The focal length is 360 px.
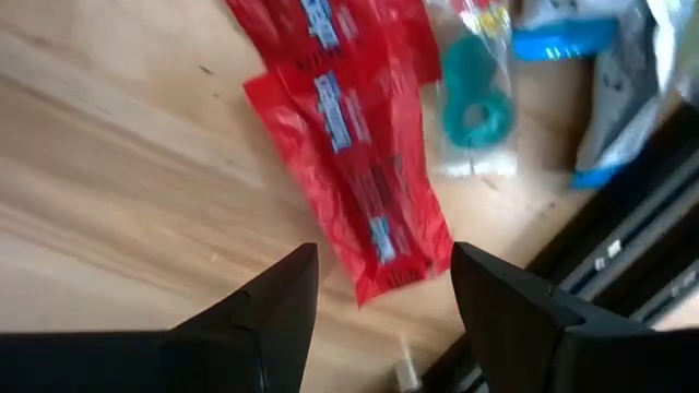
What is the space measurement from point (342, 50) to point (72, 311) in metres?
0.157

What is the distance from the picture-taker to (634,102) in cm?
12.3

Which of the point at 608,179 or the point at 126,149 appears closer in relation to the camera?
the point at 126,149

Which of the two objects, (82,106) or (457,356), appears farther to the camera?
(457,356)

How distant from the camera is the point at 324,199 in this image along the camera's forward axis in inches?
5.12

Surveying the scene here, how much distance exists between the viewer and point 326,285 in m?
0.162

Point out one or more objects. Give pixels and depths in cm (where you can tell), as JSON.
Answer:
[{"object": "clear-wrapped teal ring sweet", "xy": [475, 107]}, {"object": "black frame rail", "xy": [612, 272], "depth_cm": 16.1}]

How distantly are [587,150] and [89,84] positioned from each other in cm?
17.7

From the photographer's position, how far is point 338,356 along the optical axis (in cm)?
18.5

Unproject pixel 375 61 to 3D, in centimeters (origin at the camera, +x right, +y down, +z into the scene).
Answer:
(0.6, -4.3, 11.3)

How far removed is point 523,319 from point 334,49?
0.300 feet

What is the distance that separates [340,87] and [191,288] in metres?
0.108

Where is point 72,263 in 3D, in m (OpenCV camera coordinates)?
(-0.114, 0.027, 0.141)

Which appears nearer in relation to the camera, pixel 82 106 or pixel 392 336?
pixel 82 106

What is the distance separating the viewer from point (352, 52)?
112mm

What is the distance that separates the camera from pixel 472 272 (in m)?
0.089

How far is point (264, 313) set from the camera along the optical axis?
6.4 centimetres

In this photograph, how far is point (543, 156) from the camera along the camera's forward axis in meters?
0.146
